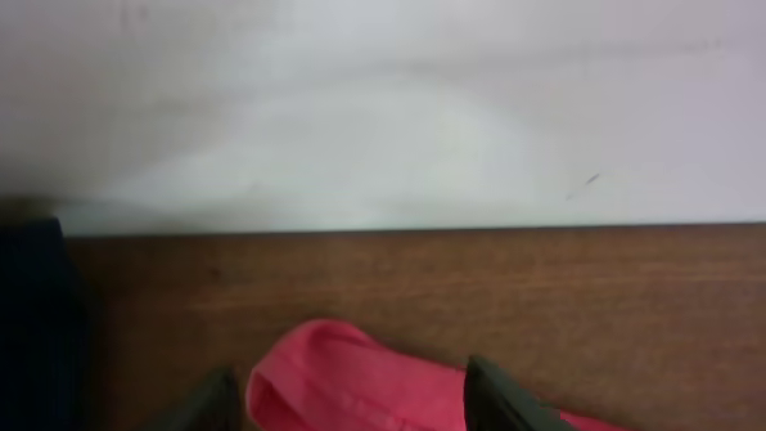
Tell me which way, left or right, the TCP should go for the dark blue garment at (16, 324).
left
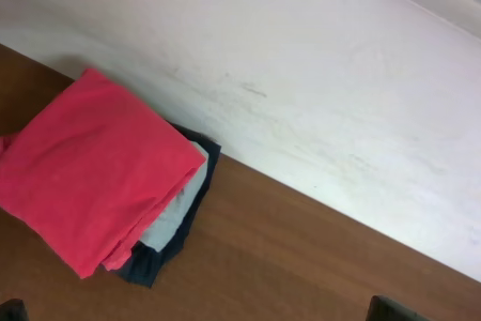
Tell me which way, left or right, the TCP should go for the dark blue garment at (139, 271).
left
